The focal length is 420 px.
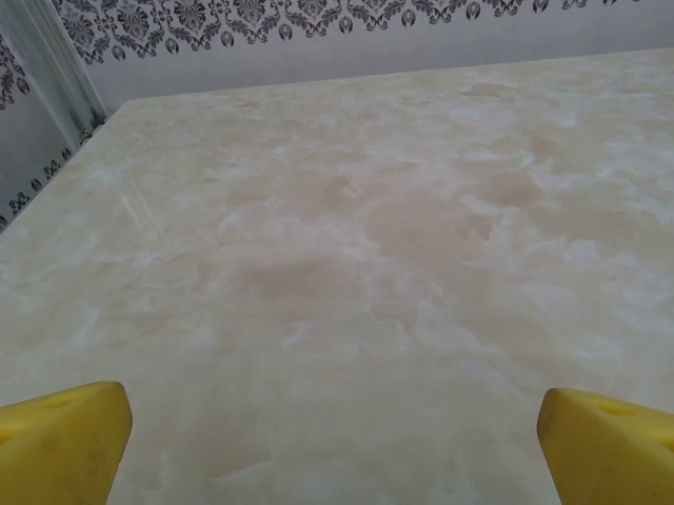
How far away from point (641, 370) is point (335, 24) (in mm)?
383

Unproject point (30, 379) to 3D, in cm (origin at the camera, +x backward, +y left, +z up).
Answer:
(-20.2, 14.8, -6.1)

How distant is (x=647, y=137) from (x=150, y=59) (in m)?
0.457

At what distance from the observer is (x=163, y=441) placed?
6.74 inches

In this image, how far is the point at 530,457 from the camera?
0.149 meters

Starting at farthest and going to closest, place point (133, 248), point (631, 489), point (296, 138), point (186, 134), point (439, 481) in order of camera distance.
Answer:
point (186, 134), point (296, 138), point (133, 248), point (439, 481), point (631, 489)

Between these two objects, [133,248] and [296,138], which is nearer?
[133,248]

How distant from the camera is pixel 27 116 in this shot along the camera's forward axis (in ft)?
1.368

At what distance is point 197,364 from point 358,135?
218 millimetres

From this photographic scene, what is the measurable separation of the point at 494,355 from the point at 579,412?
0.333ft

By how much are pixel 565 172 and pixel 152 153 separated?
32.0 centimetres

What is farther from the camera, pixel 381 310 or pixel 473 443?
pixel 381 310

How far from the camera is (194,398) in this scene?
183 mm

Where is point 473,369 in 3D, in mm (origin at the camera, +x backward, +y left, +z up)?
(-176, -61, -49)

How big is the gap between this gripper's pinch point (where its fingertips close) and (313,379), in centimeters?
9.2

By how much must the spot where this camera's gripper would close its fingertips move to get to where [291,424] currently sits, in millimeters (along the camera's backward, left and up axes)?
(-76, 17, -35)

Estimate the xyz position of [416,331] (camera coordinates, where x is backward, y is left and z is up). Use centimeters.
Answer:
(-19.3, -4.0, -3.5)

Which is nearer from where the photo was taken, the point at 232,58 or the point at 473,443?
the point at 473,443

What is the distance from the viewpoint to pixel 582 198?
0.244 meters

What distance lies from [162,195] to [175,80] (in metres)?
0.210

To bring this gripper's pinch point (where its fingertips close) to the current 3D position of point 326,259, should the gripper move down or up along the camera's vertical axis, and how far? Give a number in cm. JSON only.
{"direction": "up", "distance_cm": 3.2}

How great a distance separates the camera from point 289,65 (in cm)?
43.2

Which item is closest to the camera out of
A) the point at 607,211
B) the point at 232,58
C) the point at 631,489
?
the point at 631,489

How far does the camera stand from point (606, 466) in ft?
0.242

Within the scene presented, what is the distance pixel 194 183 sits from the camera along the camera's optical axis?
0.311 meters

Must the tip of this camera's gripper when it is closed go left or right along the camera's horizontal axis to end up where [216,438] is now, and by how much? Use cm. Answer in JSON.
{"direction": "left", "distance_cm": 4.8}

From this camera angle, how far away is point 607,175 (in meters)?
0.256
